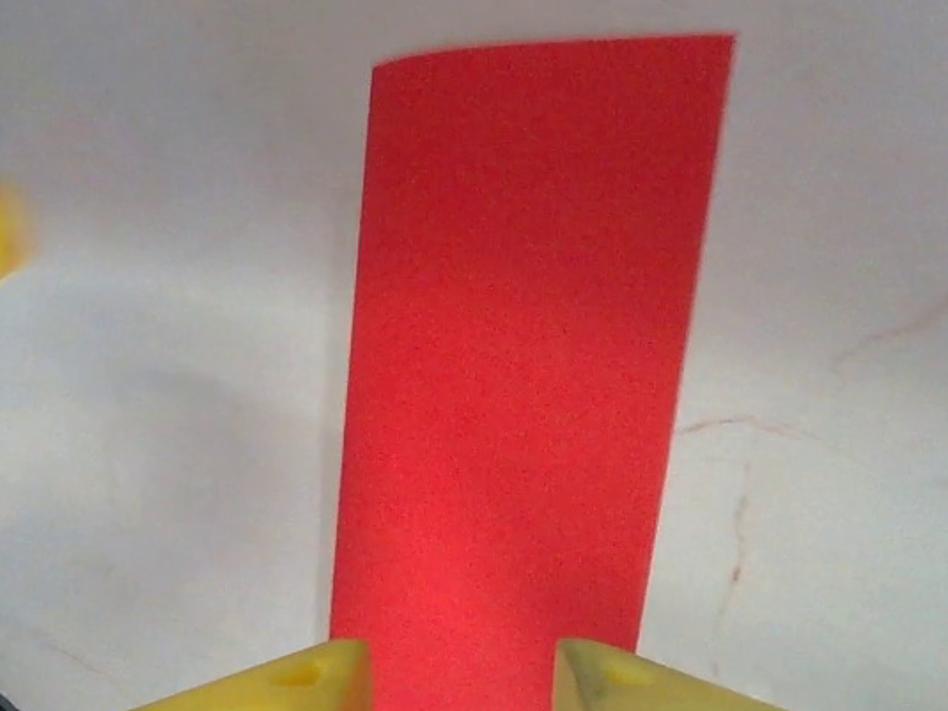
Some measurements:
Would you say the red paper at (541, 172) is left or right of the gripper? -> Right.
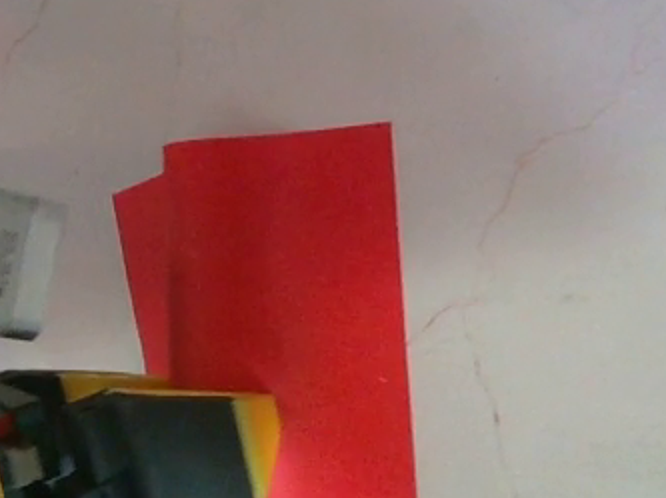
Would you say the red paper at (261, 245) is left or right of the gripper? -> Left.
